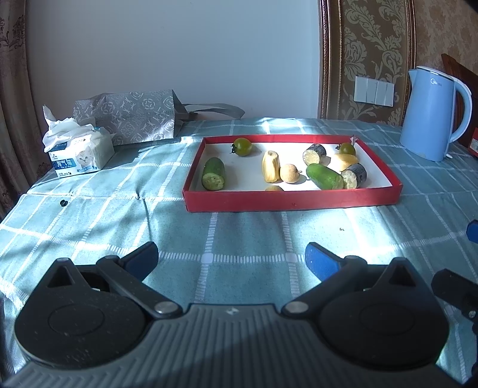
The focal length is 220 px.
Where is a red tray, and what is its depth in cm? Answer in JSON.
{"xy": [293, 201], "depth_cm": 27.1}
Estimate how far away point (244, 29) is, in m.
0.60
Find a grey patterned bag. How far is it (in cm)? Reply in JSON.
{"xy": [128, 118], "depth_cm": 47.9}
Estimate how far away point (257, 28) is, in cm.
59.3
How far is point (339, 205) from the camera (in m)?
0.27
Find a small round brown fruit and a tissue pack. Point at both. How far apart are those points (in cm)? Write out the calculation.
Small round brown fruit: pixel (288, 174), depth ≈ 31.9 cm
Tissue pack: pixel (78, 152), depth ≈ 37.4 cm
Offset across the image ≈ 40.2 cm
Depth offset = 37.4 - 31.9 = 5.5 cm
Distance = √(offset across the image² + depth offset²) = √(40.2² + 5.5²) = 40.6 cm
